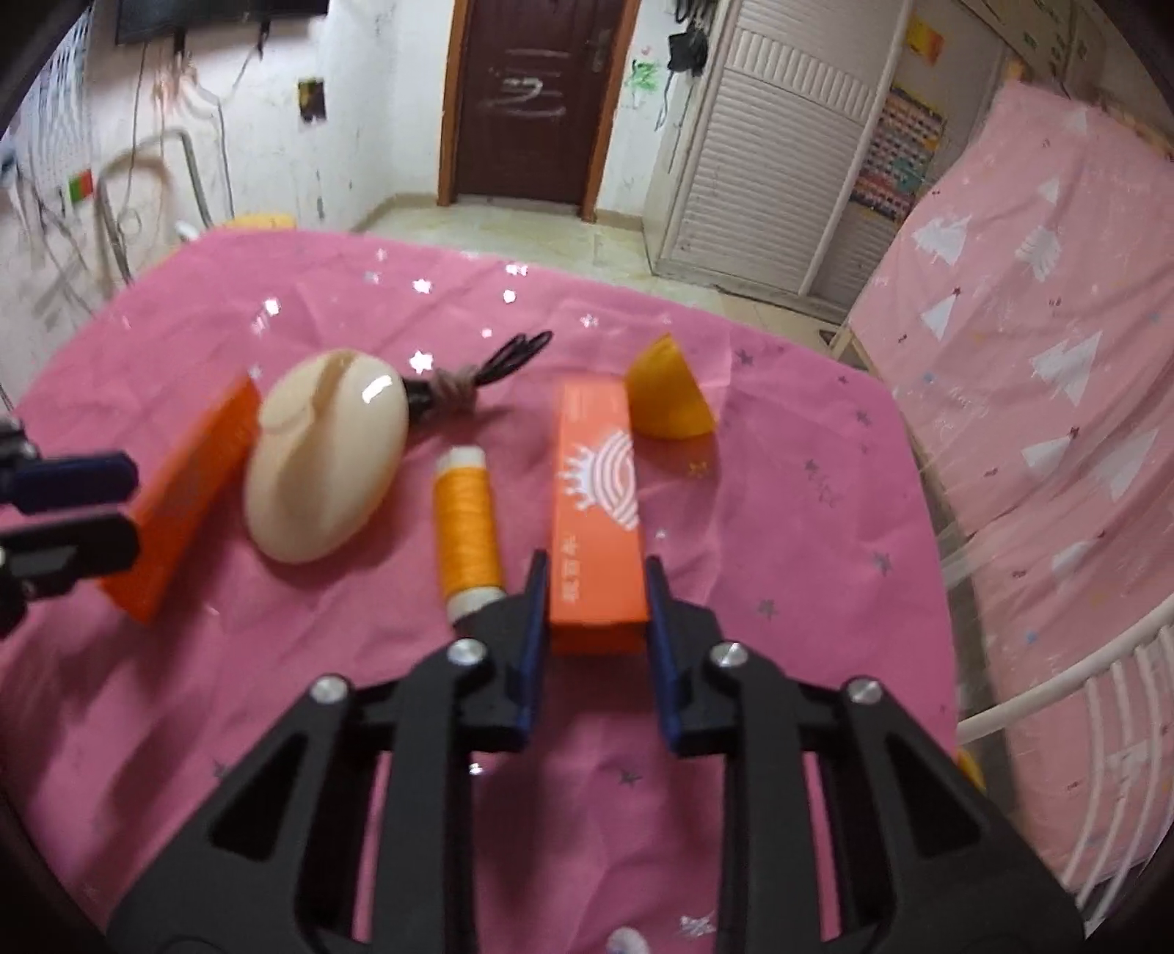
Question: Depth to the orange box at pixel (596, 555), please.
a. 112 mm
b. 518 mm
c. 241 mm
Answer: a.

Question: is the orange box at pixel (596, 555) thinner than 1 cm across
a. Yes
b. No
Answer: b.

